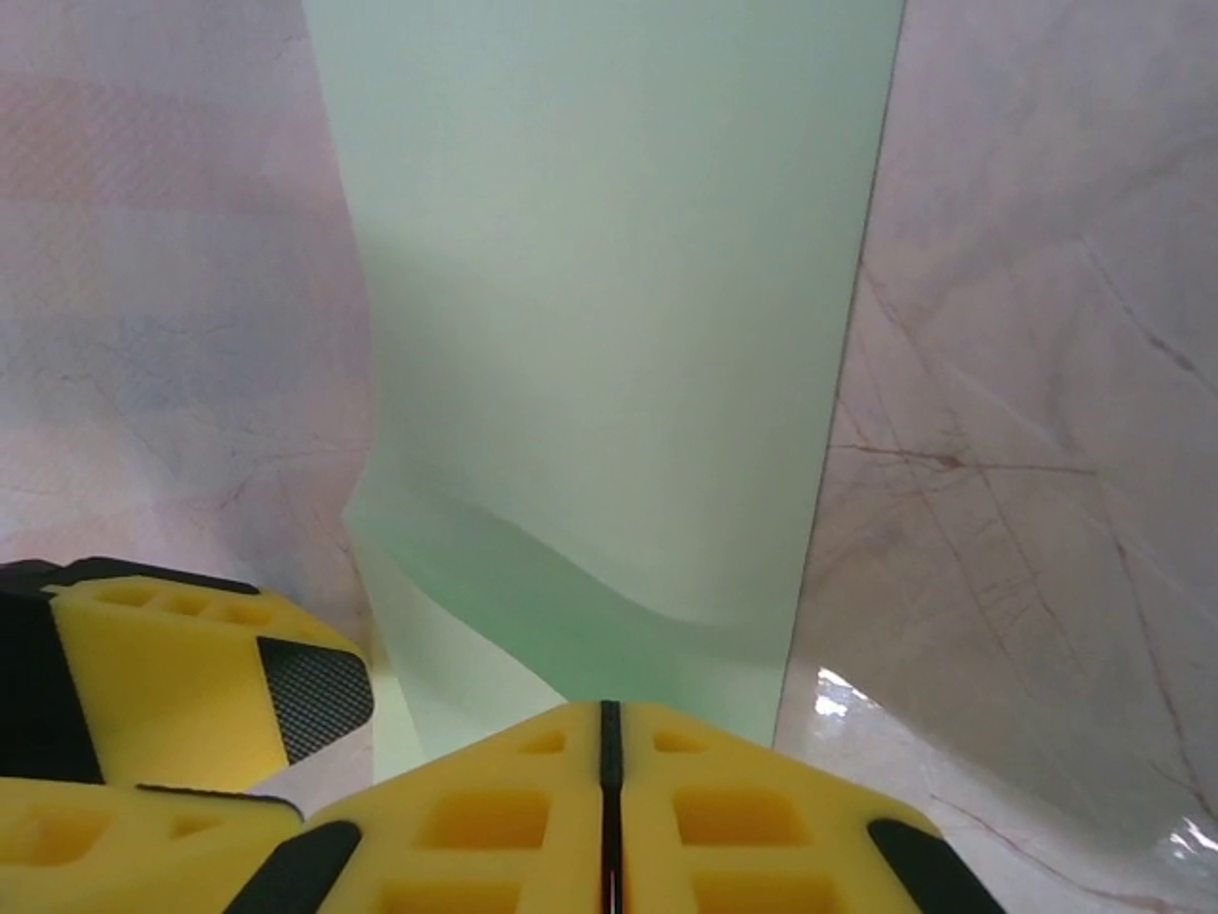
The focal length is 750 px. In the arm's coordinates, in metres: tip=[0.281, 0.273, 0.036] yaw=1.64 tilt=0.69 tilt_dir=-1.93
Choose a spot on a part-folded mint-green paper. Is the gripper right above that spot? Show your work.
Part-folded mint-green paper: at (606, 195)
Where the gripper would land: (714, 664)
Error right in the picture ≈ -0.018 m
Error up in the picture ≈ 0.069 m
Picture right, in the arm's axes = (cos(yaw), sin(yaw)) = (cos(1.64), sin(1.64)) = (-0.069, 0.998)
Picture up, in the arm's axes = (-sin(yaw), cos(yaw)) = (-0.998, -0.069)
Move = error right × picture right + error up × picture up = -0.018 × (-0.069, 0.998) + 0.069 × (-0.998, -0.069) = (-0.068, -0.023) m
Goal = tip + move = (0.281, 0.273) + (-0.068, -0.023) = (0.213, 0.250) m
Length of the move = √((-0.068)² + (-0.023)²) = 0.072 m
Lined up (within 0.02 m)? 0.072 ≥ 0.02, so no
